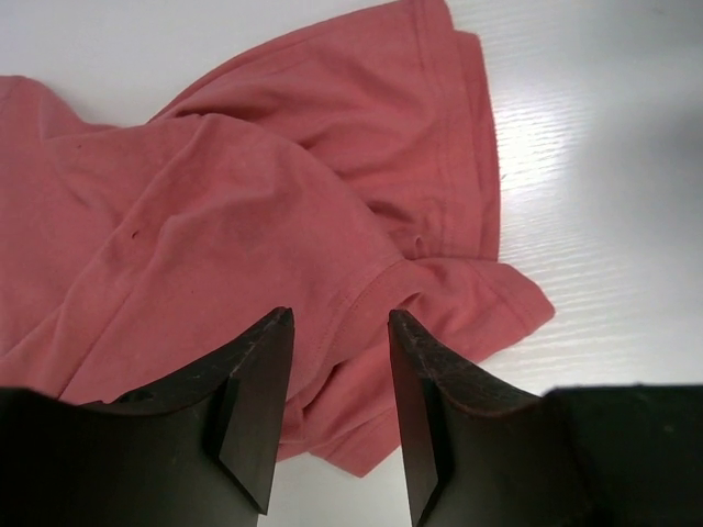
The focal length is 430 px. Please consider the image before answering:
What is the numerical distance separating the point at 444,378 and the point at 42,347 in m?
0.18

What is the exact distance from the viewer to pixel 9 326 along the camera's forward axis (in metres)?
0.19

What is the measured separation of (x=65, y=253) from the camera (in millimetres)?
214

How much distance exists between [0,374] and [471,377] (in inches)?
7.82

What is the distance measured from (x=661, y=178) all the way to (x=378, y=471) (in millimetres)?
230

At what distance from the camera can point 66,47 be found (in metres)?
0.28

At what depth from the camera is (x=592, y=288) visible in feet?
0.78

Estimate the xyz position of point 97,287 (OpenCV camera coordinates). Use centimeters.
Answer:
(-11.5, 0.8, 19.0)

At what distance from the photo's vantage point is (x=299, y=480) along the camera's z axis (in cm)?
24.6

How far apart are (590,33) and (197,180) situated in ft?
0.79

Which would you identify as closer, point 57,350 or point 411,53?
point 57,350

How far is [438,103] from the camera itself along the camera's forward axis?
23.9 centimetres

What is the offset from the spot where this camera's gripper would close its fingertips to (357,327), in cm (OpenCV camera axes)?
(0.7, 1.1, 5.1)

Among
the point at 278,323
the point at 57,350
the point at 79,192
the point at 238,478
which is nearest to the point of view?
the point at 238,478

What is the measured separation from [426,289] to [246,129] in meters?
0.13

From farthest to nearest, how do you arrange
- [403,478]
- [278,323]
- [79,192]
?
[403,478], [79,192], [278,323]

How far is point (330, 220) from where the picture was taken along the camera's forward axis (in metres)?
0.22

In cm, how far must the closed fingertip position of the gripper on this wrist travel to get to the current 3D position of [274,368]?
3.7

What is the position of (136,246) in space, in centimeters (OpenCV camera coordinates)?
(-10.5, -1.1, 20.6)

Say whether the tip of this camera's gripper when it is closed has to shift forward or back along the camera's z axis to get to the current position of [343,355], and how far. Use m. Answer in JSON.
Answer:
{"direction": "forward", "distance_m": 0.053}

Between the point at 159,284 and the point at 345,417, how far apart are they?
0.376 feet

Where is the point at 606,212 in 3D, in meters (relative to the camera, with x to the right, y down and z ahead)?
(0.143, -0.032, 0.241)

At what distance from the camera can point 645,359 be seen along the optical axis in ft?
0.77

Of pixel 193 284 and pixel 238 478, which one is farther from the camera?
pixel 193 284

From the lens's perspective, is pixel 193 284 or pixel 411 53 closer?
pixel 193 284

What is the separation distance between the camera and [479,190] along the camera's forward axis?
24.1 cm

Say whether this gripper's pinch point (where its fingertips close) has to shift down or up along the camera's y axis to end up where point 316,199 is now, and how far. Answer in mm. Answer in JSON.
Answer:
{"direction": "up", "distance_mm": 53}
